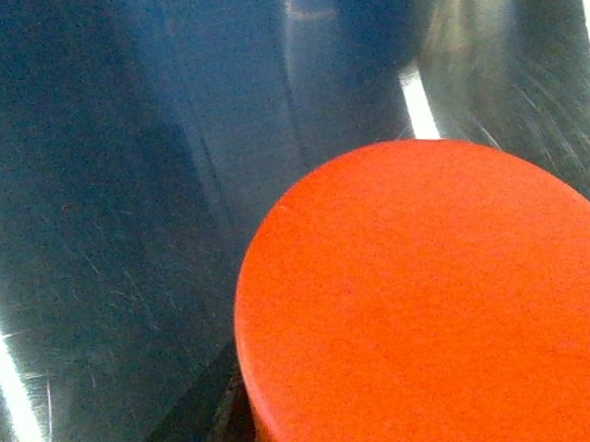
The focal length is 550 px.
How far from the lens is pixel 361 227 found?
0.063m

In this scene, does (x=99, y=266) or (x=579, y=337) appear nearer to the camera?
(x=579, y=337)

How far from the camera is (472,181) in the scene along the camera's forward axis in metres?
0.065

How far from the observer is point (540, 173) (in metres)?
0.065

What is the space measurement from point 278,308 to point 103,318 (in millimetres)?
140

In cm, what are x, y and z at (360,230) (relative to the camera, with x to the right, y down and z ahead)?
(0.8, 0.1, 6.3)

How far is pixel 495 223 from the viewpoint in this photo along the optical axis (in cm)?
6.2

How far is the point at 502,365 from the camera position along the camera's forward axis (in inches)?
2.21

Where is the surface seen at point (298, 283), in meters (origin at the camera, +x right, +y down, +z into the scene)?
(0.000, 0.007, 0.062)

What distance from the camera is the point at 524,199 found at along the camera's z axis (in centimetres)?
6.3

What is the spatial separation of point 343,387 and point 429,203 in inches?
0.93

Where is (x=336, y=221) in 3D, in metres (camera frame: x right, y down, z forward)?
(0.005, 0.000, 0.064)

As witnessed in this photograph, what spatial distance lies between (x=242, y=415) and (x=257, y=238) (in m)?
0.026

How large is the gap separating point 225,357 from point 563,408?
0.046 meters

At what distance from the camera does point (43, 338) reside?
181 mm

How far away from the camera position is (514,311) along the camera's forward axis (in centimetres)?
5.8

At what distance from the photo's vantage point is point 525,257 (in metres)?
0.060

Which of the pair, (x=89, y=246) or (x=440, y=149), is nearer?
(x=440, y=149)

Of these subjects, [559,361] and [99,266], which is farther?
[99,266]

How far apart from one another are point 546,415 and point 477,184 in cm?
2.7
